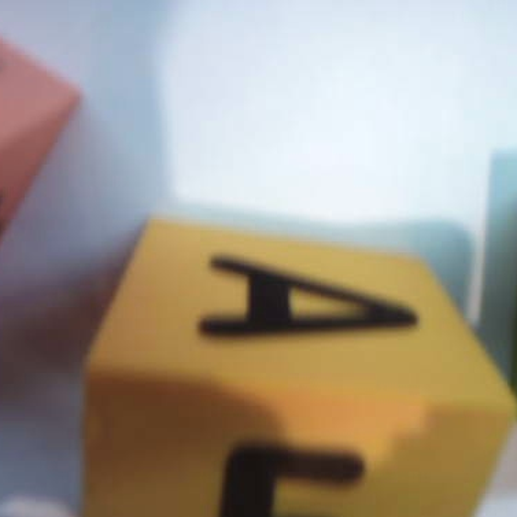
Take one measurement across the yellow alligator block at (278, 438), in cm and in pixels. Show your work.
Actual size ≈ 5.0 cm
Edge pixels: (82, 437), (506, 441)
Apparent size = √((506 - 82)² + (441 - 437)²) = 424 px
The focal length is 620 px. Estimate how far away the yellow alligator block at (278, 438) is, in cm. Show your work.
Distance = focal length × actual size / apparent size = 620 × 5.0 / 424 = 7.3 cm
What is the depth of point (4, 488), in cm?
13.3
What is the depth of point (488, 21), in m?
0.10
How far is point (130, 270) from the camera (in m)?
0.09
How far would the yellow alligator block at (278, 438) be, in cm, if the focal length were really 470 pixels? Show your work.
Distance = focal length × actual size / apparent size = 470 × 5.0 / 424 = 5.5 cm
